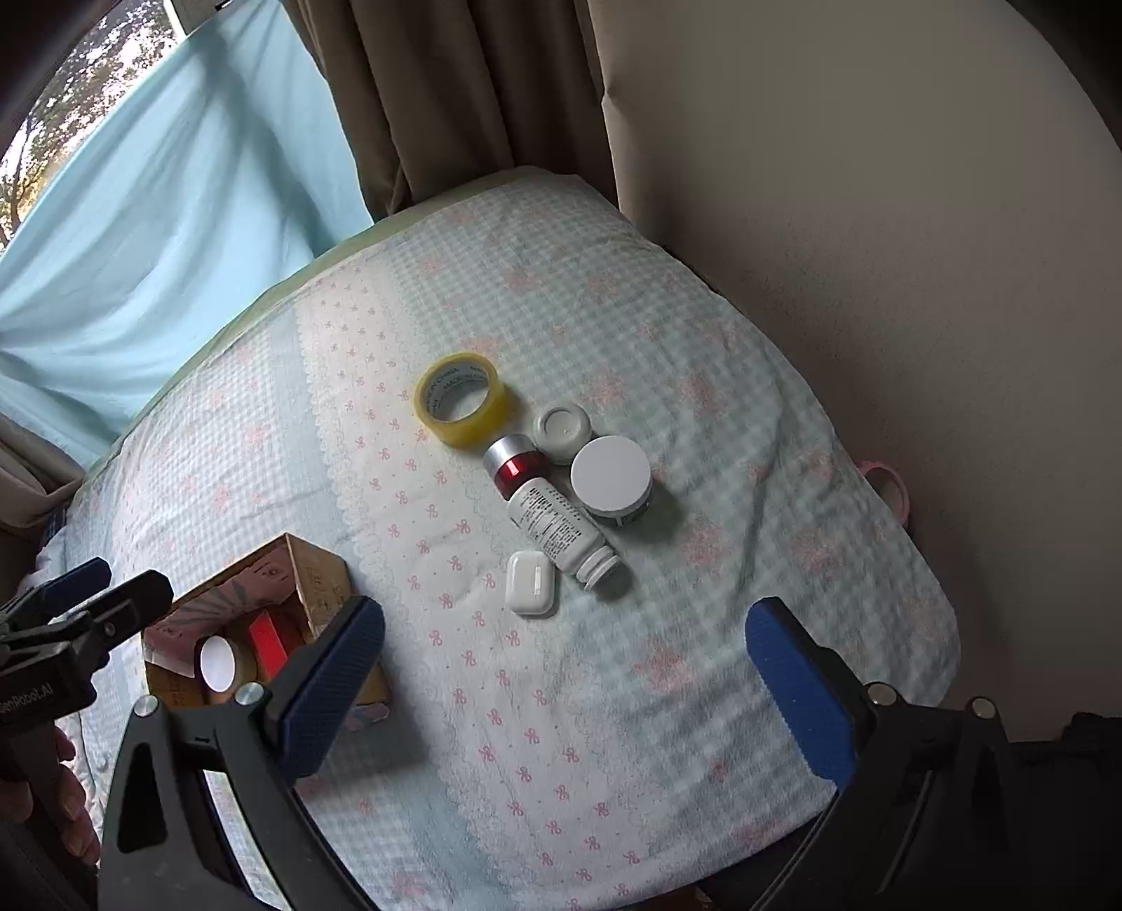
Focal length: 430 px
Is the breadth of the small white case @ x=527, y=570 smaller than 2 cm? no
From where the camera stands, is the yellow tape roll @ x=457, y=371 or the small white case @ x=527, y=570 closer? the small white case
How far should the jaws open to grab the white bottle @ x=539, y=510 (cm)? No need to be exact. 5 cm
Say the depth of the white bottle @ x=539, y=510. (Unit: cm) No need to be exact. 37 cm
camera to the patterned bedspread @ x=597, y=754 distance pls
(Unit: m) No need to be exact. 0.32 m
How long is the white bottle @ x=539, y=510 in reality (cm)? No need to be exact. 16 cm
